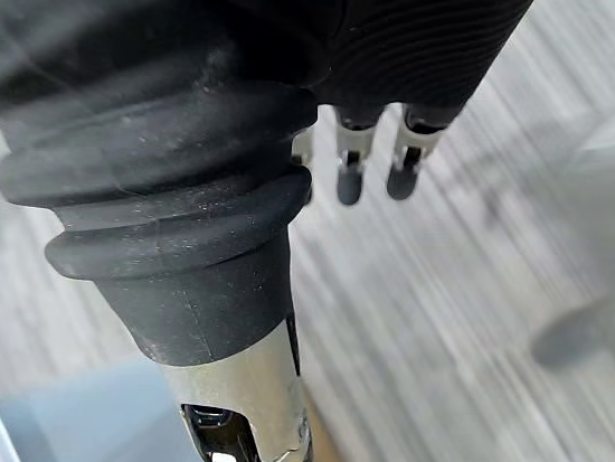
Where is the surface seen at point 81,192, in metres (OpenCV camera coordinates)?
(-0.035, -0.006, 0.052)

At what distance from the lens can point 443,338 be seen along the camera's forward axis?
556mm

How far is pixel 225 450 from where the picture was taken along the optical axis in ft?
0.24

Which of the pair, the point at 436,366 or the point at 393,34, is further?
the point at 436,366

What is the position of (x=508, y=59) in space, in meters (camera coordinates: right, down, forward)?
(0.284, -0.241, 0.491)

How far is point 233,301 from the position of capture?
0.214 feet

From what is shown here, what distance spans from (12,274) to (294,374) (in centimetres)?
136.1

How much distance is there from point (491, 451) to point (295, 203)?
26.53 inches

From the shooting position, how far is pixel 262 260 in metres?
0.07

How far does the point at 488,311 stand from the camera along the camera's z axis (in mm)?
527

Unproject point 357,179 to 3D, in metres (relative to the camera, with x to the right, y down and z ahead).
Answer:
(0.037, -0.038, 0.253)

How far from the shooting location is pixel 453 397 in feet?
1.82

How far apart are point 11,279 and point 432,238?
50.19 inches

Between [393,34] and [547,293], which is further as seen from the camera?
[547,293]

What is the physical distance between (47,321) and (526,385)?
1232mm

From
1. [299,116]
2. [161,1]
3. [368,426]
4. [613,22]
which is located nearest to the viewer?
[161,1]

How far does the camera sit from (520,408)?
51.8 cm

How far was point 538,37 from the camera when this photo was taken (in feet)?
1.56

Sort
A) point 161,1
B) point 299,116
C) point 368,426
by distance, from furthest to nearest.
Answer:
point 368,426 > point 299,116 > point 161,1

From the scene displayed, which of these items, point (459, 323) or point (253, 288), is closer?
point (253, 288)

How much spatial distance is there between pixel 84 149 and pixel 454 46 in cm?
8.7

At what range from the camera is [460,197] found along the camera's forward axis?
0.53 m

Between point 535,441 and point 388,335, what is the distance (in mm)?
273
